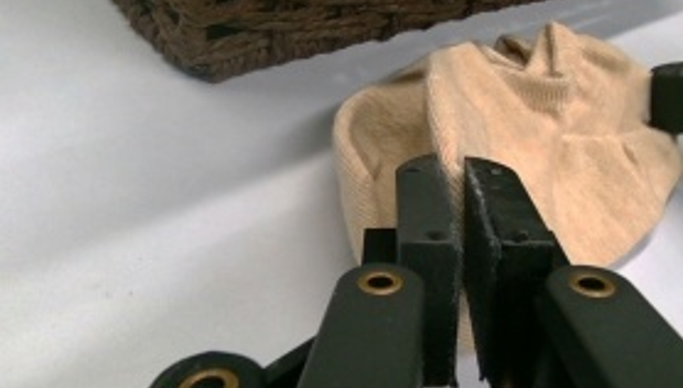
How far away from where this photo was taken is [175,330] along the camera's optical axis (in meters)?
0.12

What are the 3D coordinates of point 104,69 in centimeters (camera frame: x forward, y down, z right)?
(16.3, -3.6, -6.9)

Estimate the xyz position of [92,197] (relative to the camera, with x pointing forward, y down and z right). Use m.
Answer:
(0.134, 0.001, -0.059)

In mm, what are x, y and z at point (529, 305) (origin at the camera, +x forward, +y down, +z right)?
(76, 17, 28)

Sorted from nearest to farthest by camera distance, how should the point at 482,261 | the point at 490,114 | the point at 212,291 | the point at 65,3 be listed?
the point at 482,261 → the point at 212,291 → the point at 490,114 → the point at 65,3

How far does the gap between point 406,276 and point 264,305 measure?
0.06 m

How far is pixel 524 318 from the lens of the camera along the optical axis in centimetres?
7.7

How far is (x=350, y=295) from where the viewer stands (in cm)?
6.9

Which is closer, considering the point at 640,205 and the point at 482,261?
the point at 482,261

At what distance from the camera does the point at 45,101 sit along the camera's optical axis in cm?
14.9

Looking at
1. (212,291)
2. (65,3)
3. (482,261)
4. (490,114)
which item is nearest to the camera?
(482,261)

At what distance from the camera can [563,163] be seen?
0.539 feet

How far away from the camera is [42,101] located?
14.9 centimetres

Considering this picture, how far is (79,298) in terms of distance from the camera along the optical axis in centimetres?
11.7

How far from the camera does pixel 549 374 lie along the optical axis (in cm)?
6.9

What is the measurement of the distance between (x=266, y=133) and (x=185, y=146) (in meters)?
0.02

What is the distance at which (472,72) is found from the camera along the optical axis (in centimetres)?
14.9

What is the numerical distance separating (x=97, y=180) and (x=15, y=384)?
0.05m

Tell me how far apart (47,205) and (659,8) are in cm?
37.4

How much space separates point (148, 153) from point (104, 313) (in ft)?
0.16

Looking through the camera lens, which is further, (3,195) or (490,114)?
(490,114)

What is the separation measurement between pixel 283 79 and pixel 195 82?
0.095 feet

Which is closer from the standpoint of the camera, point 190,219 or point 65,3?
point 190,219
